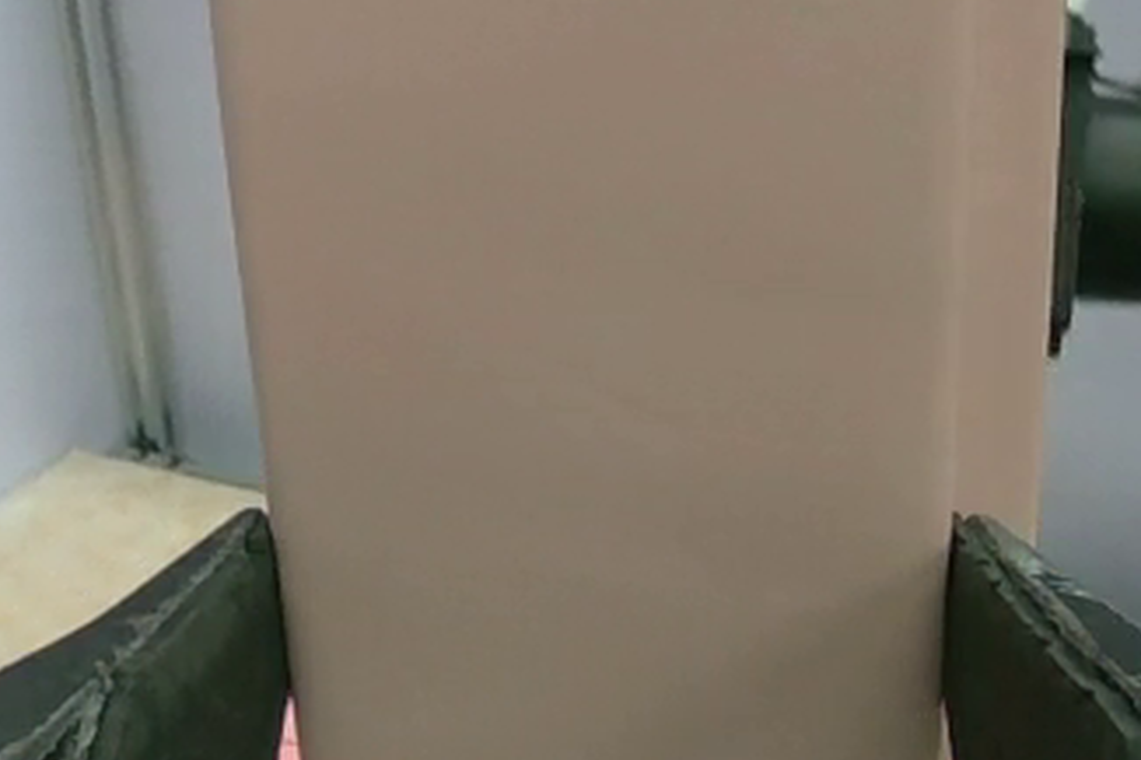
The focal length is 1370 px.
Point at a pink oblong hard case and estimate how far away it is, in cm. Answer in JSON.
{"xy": [638, 36], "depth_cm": 11.7}
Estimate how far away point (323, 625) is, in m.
0.135
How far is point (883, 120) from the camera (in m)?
0.118
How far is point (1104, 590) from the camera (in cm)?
81.6
